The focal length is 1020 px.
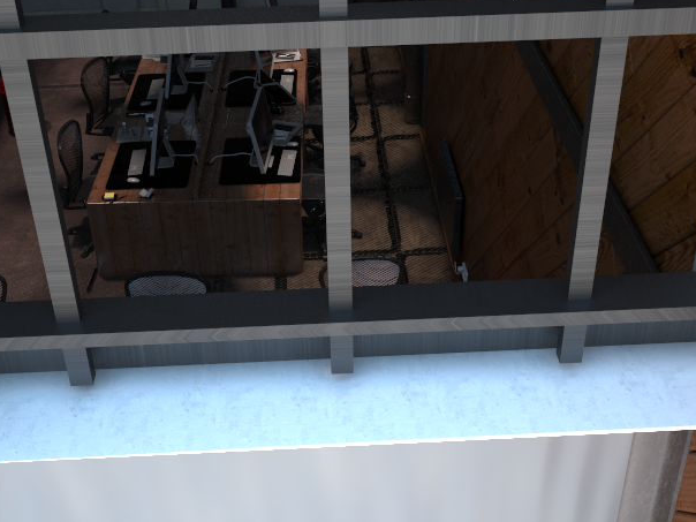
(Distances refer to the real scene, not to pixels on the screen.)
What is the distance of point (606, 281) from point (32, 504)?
2.06 meters

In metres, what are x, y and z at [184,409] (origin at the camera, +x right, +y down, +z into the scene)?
(-0.43, 0.39, 2.70)

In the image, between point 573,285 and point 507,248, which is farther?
point 507,248

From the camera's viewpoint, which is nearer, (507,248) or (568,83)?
(568,83)

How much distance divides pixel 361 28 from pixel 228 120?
7437 millimetres

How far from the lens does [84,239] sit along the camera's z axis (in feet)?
30.2

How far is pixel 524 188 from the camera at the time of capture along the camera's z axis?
233 inches

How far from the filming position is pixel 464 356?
9.40 feet

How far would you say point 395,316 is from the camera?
262cm

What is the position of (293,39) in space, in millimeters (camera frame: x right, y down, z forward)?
(-118, -477, 2196)

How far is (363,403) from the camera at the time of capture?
271 cm

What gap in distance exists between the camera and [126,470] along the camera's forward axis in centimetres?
341

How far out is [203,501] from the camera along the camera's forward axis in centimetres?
351

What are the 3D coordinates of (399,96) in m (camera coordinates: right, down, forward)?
(0.58, -1.87, 11.58)

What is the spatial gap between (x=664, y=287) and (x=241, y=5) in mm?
11682

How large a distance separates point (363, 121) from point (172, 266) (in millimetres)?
3320

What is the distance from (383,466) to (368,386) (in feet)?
2.55

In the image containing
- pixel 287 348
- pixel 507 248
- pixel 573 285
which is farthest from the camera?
pixel 507 248

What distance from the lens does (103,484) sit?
343cm

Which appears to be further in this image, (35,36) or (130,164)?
(130,164)

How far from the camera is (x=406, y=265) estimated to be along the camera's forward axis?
878 cm

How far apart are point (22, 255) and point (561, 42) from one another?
5.72 m

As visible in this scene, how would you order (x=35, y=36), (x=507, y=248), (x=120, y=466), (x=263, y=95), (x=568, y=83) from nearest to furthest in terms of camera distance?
(x=35, y=36), (x=120, y=466), (x=568, y=83), (x=507, y=248), (x=263, y=95)
